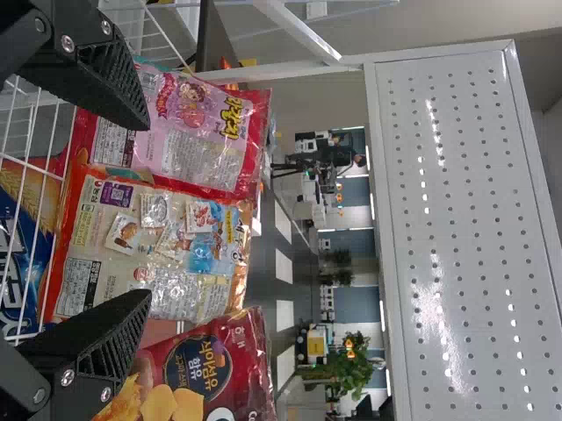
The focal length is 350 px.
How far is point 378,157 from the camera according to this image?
0.422 meters

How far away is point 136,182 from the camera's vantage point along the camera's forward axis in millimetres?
383

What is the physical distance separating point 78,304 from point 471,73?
0.525 meters

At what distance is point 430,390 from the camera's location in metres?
0.351

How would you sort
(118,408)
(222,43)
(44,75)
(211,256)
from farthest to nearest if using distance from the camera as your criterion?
(222,43)
(211,256)
(118,408)
(44,75)

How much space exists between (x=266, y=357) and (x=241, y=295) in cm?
7.5

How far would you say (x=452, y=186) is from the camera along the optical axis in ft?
1.313

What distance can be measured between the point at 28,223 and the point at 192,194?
0.556 ft

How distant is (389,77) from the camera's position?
1.467 feet

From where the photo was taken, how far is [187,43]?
2.115m

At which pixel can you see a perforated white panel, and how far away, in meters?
(465, 238), 0.384 meters

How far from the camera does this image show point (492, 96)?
1.382ft

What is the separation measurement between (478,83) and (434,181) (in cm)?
14.2

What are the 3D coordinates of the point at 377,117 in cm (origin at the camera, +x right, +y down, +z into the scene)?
(11.6, -11.5, 43.6)

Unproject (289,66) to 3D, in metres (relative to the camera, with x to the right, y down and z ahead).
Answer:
(0.006, -0.196, 0.473)

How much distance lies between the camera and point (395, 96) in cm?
43.9

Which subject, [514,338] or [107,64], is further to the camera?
[514,338]

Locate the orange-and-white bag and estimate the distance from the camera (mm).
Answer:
[150,250], 368 mm

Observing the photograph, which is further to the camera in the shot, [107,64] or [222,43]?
[222,43]
